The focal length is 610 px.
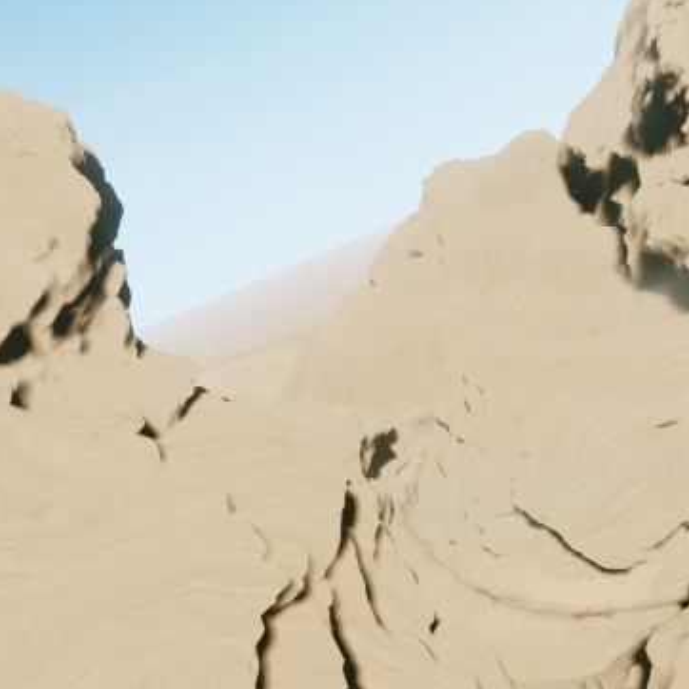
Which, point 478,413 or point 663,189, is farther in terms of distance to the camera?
point 663,189

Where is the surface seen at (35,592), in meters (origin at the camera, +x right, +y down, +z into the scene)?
(-12.56, 10.04, 24.61)

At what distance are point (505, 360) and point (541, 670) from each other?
24707 millimetres

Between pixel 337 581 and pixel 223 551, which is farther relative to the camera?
pixel 337 581

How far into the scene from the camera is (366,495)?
34178mm

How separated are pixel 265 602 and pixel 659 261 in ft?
204

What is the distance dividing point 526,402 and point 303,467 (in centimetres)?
2554

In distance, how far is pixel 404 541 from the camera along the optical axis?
178ft

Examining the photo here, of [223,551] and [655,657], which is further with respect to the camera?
[655,657]

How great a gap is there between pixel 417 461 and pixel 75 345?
141 feet

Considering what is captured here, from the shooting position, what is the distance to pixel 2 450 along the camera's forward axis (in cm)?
2724

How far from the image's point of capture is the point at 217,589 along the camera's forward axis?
24682 millimetres

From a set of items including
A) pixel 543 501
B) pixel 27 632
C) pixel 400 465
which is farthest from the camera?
pixel 400 465

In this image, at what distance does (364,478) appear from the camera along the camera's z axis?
55772mm

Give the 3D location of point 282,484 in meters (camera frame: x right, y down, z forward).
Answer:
(-3.12, 6.90, 30.30)

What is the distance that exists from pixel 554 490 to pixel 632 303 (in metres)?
38.7

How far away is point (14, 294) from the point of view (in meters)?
29.1

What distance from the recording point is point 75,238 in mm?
31764

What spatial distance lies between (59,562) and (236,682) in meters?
9.41

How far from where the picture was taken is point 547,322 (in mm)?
78129

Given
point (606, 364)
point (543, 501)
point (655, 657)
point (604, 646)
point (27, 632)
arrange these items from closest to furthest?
point (27, 632) < point (655, 657) < point (604, 646) < point (543, 501) < point (606, 364)

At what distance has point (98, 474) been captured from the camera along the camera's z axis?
28295 millimetres

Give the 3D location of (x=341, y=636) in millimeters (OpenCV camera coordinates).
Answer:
(-193, 13468, 28575)
